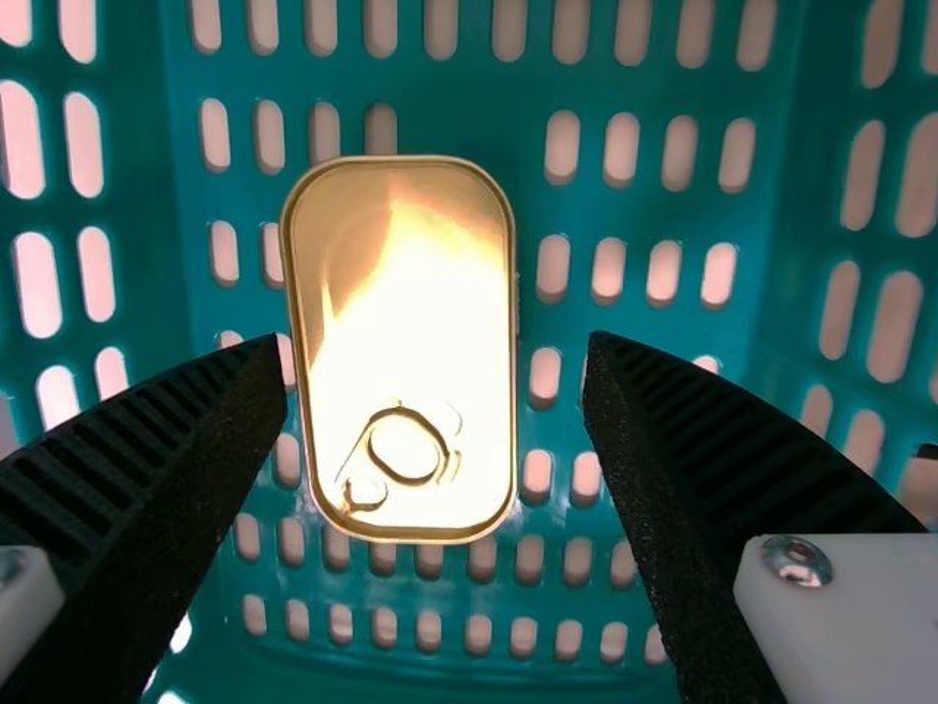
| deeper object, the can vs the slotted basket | slotted basket |
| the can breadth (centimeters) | 5.8 |
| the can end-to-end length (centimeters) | 10.3 |
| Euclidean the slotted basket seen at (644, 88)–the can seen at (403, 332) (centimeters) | 10.5 |
